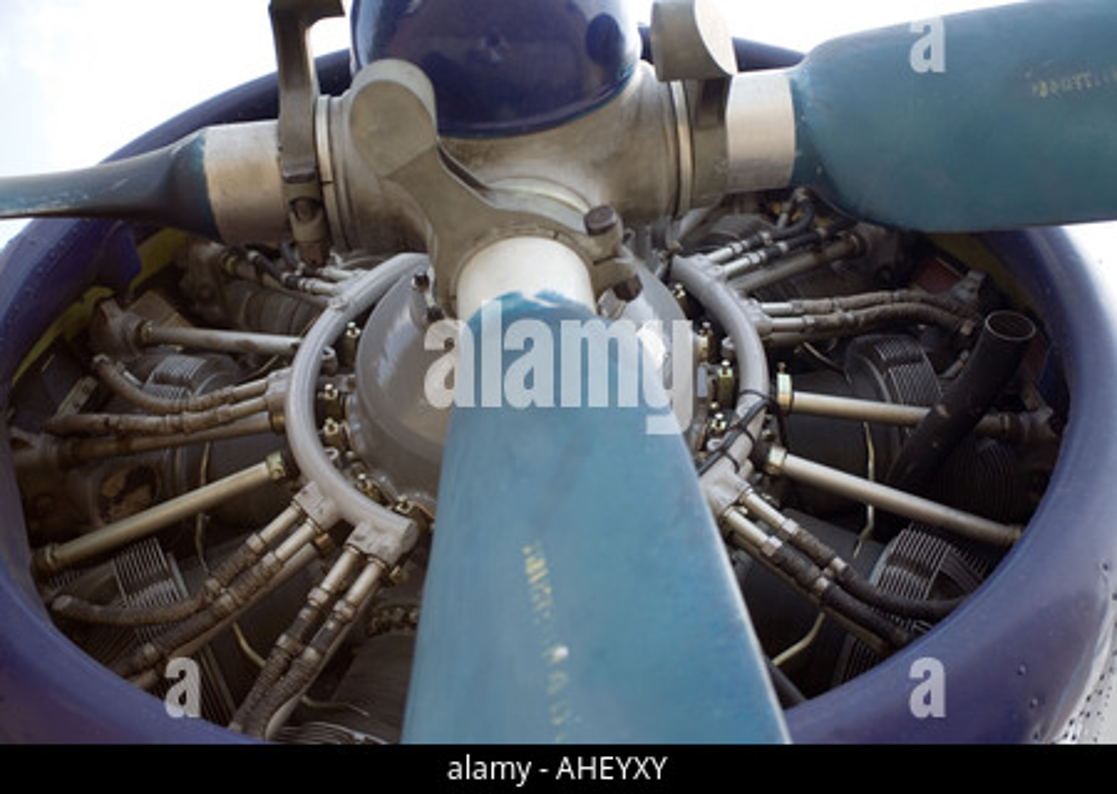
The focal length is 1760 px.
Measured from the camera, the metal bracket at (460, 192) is 1.5m away.
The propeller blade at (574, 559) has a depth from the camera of 1.2m.
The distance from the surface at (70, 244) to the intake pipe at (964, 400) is 1.0m.
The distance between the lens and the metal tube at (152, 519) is 1.9m.
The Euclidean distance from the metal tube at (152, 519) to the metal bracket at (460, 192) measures 0.6m.
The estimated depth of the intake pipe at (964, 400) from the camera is 1.9m.
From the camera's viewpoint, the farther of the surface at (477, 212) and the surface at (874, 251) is the surface at (874, 251).
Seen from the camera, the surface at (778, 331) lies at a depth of 2.0m.
